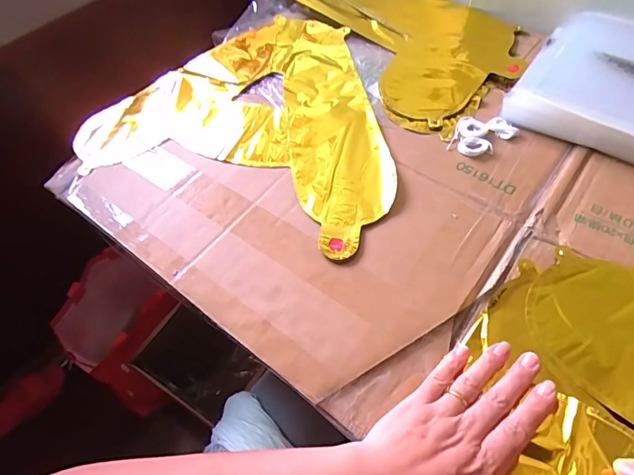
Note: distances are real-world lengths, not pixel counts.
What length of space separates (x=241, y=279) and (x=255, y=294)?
22 millimetres

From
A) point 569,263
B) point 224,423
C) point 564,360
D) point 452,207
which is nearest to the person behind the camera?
point 564,360

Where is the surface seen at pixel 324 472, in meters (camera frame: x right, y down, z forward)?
(0.005, 0.147, 0.268)

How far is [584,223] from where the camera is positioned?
1.343 ft

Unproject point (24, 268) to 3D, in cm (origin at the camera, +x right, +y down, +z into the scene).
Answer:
(-51.5, 5.5, 75.6)

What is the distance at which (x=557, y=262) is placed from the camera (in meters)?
0.384

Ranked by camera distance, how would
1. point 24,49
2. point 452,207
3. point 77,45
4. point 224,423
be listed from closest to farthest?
point 452,207 → point 224,423 → point 24,49 → point 77,45

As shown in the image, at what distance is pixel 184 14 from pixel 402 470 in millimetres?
1202

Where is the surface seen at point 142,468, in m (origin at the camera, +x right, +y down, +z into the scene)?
(-0.109, 0.144, 0.268)

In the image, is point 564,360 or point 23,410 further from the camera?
point 23,410

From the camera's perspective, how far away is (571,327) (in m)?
0.350

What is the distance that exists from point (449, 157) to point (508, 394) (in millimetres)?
261

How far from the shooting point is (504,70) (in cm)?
54.2

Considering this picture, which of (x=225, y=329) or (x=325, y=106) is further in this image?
(x=325, y=106)

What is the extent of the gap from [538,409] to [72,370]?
1239 mm

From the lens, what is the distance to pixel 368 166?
467 mm

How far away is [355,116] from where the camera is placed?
517mm

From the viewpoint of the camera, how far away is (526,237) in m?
0.407

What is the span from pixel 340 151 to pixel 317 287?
6.88 inches

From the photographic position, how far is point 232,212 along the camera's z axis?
457 mm

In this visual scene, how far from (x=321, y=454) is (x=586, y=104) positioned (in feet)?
1.466

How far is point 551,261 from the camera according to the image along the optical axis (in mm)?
385

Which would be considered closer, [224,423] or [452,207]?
[452,207]
